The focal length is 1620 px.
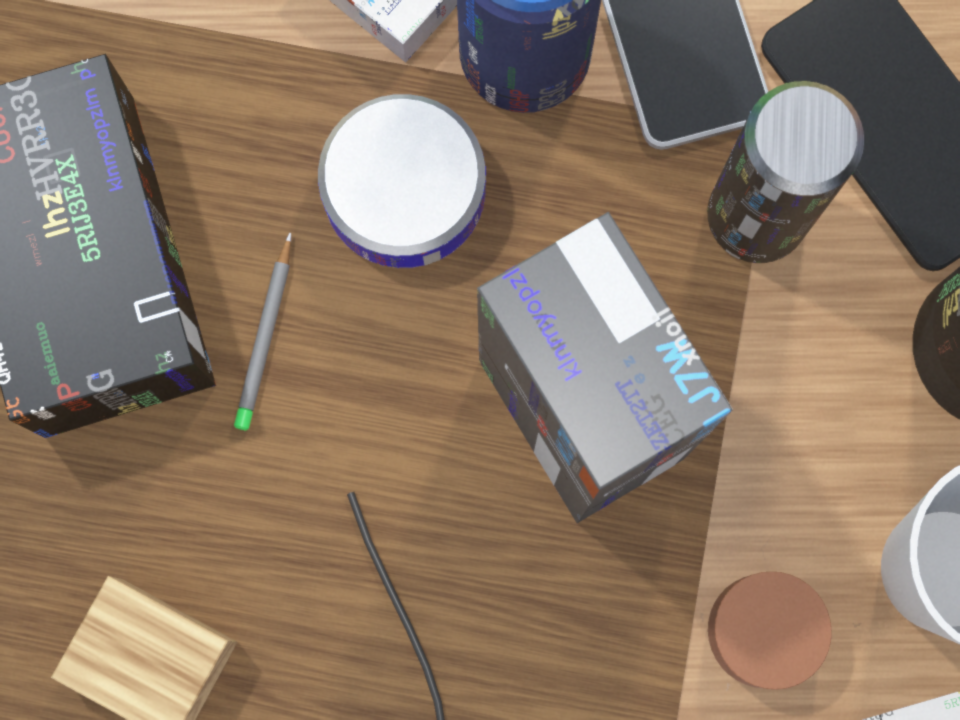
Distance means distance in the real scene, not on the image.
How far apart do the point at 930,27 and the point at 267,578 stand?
45.5 centimetres

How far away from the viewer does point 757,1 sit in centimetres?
87.0

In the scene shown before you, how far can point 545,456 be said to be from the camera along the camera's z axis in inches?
30.76

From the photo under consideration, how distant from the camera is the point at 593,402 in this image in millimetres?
658

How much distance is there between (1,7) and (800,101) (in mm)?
434

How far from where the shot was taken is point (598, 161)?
85.3cm

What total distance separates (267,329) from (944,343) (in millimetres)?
337

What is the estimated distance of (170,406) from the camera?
83.1cm

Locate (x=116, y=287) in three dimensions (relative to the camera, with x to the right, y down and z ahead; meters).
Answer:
(-0.174, -0.035, 0.775)

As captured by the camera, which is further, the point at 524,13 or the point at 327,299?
the point at 327,299

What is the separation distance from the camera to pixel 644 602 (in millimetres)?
812

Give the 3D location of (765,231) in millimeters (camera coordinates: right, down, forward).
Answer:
(137, -62, 779)

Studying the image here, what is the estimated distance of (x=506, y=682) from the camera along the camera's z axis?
2.641 ft

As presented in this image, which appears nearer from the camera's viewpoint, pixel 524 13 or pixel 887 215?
pixel 524 13

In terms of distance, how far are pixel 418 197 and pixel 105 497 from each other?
0.220 m

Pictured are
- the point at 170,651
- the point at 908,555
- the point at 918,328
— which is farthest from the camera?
the point at 918,328

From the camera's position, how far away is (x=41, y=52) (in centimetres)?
86.6
